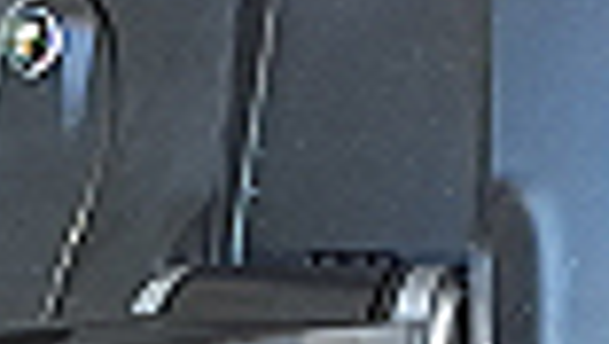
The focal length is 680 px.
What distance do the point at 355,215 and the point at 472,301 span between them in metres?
0.119

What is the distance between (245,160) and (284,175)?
34 mm

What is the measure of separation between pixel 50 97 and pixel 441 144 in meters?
0.321

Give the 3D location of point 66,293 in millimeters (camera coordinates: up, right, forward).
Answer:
(-91, -174, 529)

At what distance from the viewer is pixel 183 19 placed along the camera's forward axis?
0.539 m

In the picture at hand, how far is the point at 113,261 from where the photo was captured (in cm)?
51.6

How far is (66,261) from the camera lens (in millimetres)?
539

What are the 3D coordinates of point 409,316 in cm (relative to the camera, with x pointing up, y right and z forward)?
(-7.1, 5.2, 32.9)

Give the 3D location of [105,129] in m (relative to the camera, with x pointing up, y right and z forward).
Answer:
(0.031, -0.148, 0.547)

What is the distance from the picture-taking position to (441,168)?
0.435m

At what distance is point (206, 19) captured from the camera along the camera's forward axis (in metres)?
0.530

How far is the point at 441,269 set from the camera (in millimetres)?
352

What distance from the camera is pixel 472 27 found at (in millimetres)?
446

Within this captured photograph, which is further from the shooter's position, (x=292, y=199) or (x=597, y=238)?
(x=292, y=199)

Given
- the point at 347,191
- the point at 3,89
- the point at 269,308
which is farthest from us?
the point at 3,89

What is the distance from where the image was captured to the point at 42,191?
22.27 inches

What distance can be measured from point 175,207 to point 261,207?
61 millimetres

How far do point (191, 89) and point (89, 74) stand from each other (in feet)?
0.312

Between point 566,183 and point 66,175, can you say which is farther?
point 66,175

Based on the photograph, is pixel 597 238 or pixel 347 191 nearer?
pixel 597 238

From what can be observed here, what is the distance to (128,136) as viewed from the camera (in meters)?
0.537

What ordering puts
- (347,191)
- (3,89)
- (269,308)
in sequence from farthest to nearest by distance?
(3,89)
(347,191)
(269,308)

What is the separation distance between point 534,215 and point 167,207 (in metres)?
0.261
